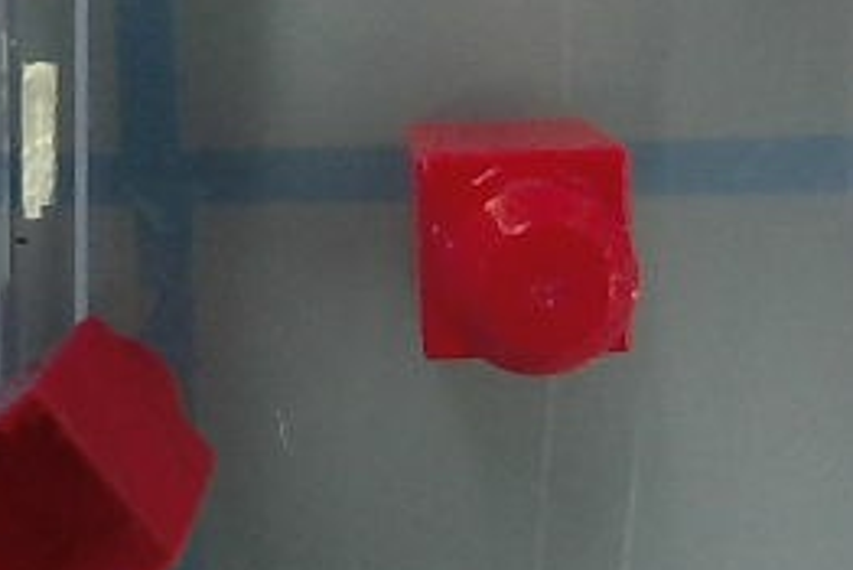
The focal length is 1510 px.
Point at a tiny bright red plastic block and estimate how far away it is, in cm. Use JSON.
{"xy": [522, 242], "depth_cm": 20.8}
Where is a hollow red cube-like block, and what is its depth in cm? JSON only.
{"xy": [47, 490], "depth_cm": 21.3}
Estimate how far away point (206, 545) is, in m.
0.272
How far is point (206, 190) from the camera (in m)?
0.264
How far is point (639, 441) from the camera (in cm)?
27.0
